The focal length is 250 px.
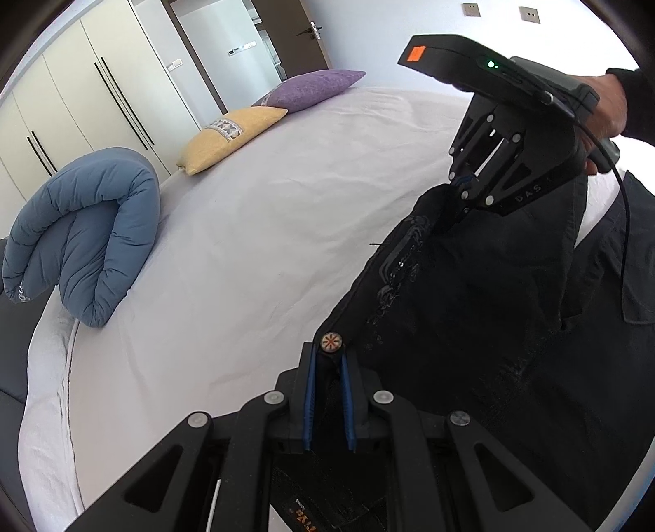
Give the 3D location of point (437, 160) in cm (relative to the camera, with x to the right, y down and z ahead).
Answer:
(18.9, -18.6, 38.9)

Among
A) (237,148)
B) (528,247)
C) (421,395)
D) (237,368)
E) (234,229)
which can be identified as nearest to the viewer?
(421,395)

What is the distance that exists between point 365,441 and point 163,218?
839 millimetres

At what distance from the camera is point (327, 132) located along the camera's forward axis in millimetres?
615

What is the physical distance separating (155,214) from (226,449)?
65.6cm

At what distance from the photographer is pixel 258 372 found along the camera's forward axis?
0.843 feet

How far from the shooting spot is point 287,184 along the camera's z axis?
49.2 cm

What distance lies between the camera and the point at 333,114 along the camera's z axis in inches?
27.83

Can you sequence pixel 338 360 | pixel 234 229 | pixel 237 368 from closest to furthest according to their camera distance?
pixel 338 360
pixel 237 368
pixel 234 229

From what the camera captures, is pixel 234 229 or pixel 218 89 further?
pixel 218 89

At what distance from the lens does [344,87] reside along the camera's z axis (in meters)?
0.86

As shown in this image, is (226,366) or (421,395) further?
(226,366)

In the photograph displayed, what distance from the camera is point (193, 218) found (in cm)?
56.8

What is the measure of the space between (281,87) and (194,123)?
1413 millimetres

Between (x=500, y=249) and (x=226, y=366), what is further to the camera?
(x=226, y=366)

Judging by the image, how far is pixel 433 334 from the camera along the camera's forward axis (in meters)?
0.21

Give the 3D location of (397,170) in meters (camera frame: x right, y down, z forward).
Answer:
(0.119, -0.162, 0.402)

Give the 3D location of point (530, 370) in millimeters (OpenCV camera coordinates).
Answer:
(174, 86, 153)

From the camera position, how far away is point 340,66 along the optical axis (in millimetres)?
1725

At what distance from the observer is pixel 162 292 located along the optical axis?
421mm

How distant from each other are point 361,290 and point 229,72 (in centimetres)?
329.3

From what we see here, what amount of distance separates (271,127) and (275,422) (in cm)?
99.4

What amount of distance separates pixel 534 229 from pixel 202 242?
0.55 metres
